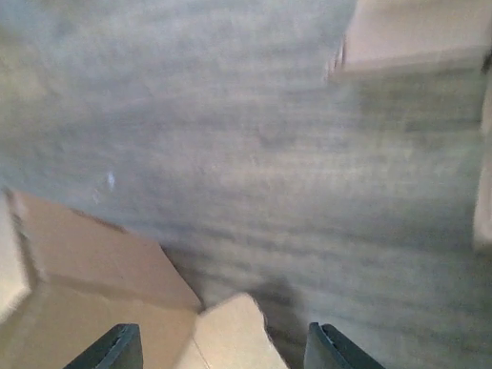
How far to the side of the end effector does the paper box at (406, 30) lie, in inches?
Approximately 3.0 inches to the right.
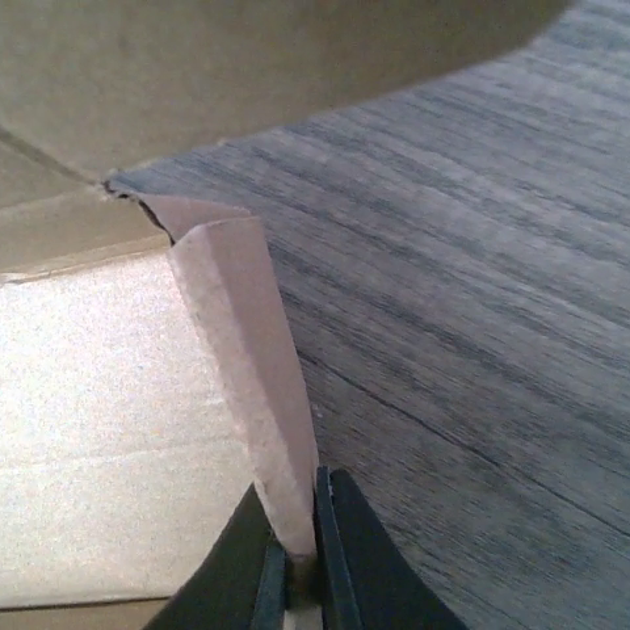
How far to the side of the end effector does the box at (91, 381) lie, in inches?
Approximately 1.8 inches to the left.
